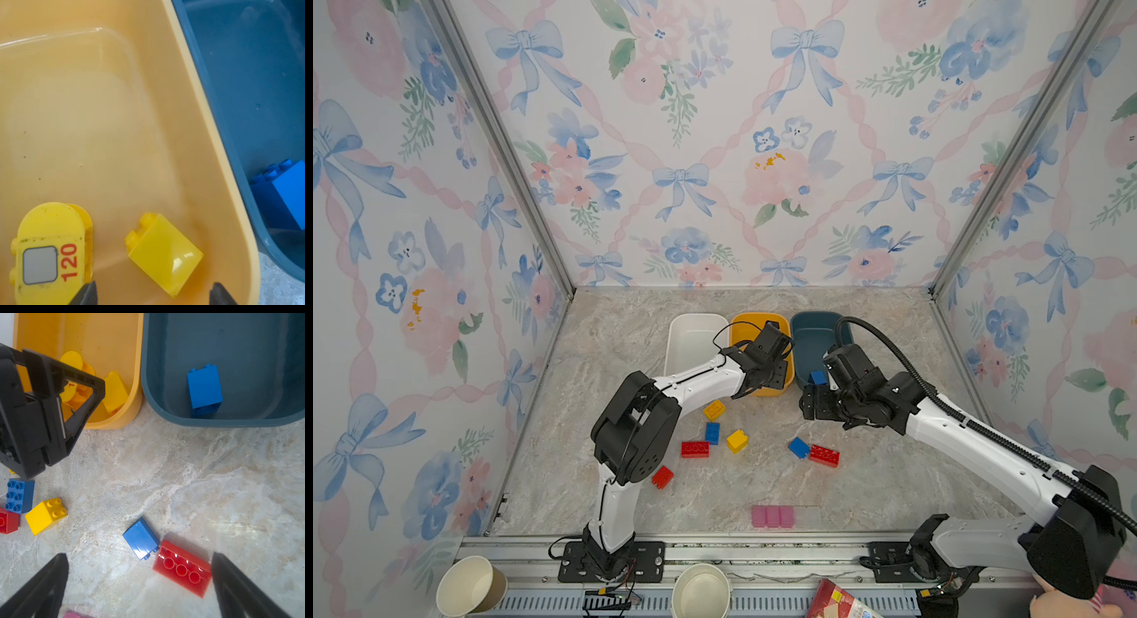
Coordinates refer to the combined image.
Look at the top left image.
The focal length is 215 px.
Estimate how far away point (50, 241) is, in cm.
12.6
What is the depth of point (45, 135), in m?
0.17
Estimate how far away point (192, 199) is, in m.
0.16
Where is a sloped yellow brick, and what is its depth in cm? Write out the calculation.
Location: (164, 255)
Edge pixels: (137, 230), (190, 276)
Size in pixels = √((190 - 137)² + (276 - 230)²) = 70 px
Physical size ≈ 4.3 cm
Depth = focal length · physical size / size in pixels = 215 · 4.3 / 70 = 13.2 cm
